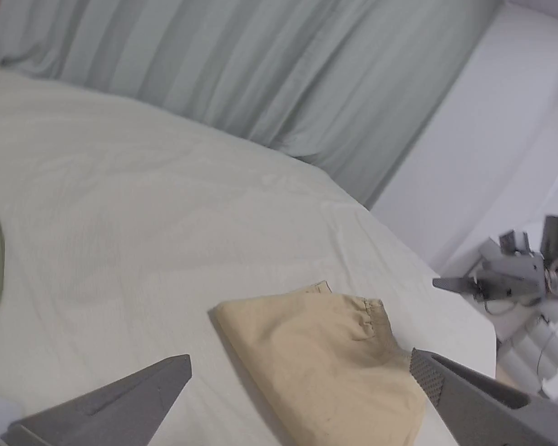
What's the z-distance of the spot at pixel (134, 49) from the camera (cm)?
76.0 cm

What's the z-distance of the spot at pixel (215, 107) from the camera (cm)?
109.9 cm

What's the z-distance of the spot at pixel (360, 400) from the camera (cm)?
20.0 cm

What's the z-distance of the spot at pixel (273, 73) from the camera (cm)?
113.2 cm

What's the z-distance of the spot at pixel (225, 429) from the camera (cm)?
15.8 cm

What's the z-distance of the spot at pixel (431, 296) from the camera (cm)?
64.2 cm

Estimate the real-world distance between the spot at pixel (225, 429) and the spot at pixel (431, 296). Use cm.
72.3 cm

